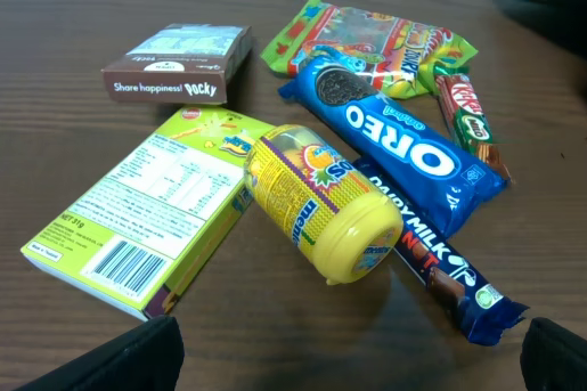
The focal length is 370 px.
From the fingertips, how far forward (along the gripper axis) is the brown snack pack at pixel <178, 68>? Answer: 18.7 cm from the fingertips.
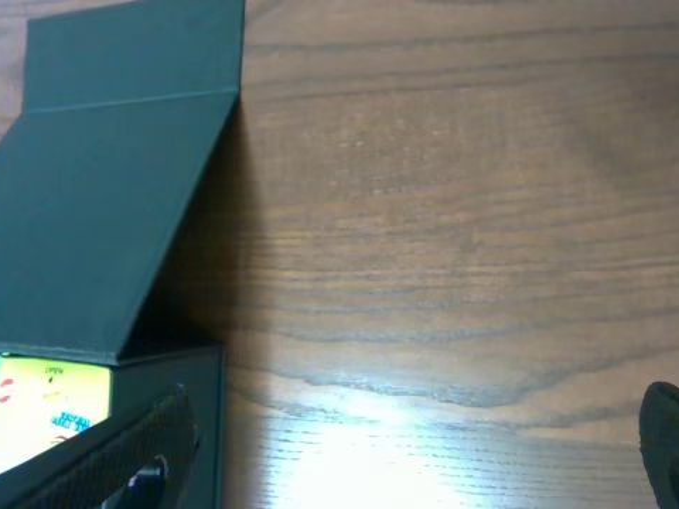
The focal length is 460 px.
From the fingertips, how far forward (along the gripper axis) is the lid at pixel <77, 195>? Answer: 20.4 cm from the fingertips.
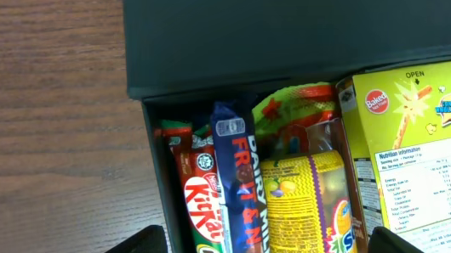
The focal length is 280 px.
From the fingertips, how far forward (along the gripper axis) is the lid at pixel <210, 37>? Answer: 8.3 cm from the fingertips.
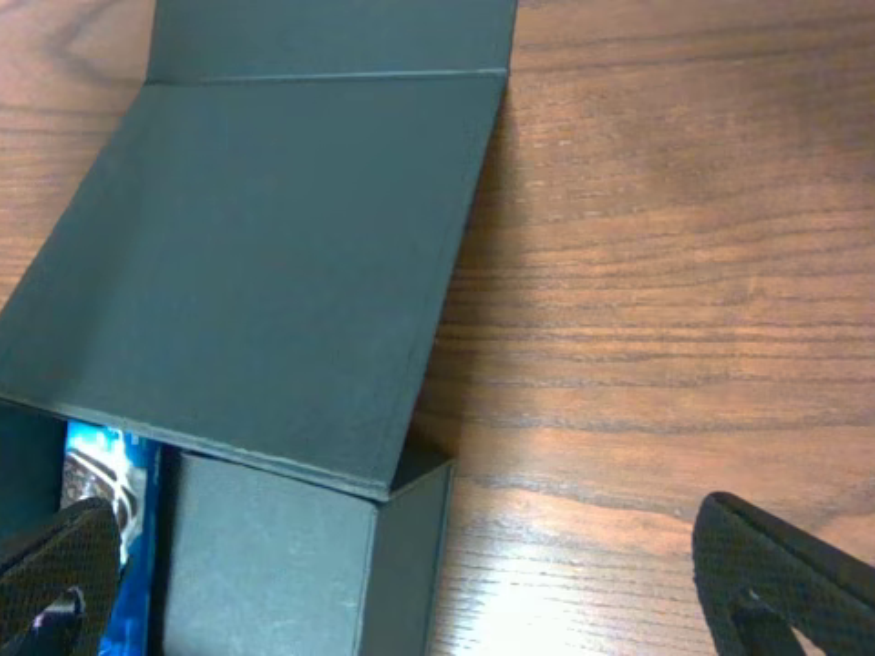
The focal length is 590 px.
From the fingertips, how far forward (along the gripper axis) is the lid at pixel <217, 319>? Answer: 13.5 cm from the fingertips.
